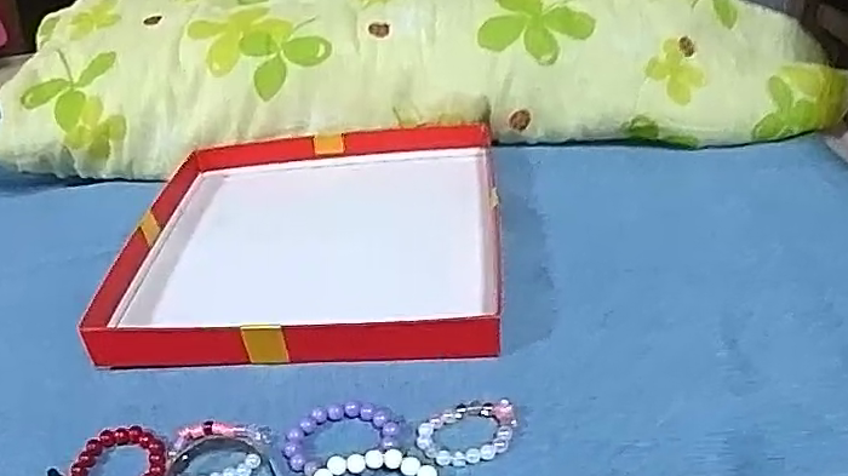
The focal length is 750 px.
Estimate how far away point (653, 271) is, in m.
0.49
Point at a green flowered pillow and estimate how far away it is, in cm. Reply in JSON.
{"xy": [314, 36], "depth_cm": 62.2}
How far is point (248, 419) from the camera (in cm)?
41.1
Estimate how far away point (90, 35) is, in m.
0.69
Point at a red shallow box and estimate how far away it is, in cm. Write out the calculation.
Pixel: (327, 244)
Edge pixels: (117, 258), (499, 239)
Apparent size = √((499 − 117)² + (258 − 239)²) = 382 px
True size ≈ 28.0 cm
Depth = focal length × true size / apparent size = 750 × 28.0 / 382 = 55.0 cm
